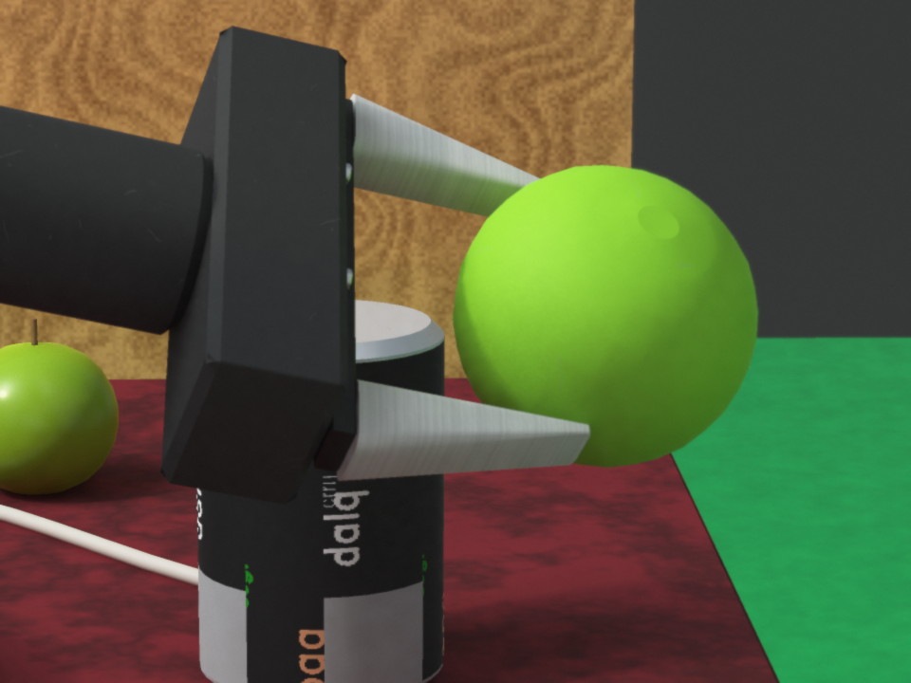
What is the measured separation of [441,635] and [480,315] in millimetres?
199

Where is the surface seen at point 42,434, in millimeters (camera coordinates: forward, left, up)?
(946, 153, -35)

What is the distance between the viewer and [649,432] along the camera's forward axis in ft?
1.948

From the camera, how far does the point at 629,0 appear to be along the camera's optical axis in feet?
4.191

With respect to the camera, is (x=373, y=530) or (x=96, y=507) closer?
(x=373, y=530)

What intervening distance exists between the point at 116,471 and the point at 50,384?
0.071 m

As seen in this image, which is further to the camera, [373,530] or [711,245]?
[373,530]

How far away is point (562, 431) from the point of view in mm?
585

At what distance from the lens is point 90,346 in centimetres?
130.4

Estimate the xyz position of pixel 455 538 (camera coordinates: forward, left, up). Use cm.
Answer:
(92.1, 0.0, -7.1)

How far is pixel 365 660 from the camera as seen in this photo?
74.3cm

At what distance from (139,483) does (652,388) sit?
1.451ft

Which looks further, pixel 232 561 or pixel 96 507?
pixel 96 507

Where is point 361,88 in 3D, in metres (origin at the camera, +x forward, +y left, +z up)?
(1.282, 0.047, 0.127)

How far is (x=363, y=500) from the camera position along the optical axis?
0.733m

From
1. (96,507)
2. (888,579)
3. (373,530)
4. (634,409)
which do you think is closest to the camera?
(634,409)

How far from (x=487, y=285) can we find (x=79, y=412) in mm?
389

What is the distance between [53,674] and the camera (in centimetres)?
77.7

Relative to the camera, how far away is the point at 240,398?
55.2 cm

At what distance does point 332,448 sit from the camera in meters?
0.566

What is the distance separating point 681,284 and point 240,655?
8.84 inches

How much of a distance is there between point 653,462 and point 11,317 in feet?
1.359

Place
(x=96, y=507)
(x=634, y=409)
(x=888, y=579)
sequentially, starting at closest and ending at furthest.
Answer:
(x=634, y=409), (x=96, y=507), (x=888, y=579)
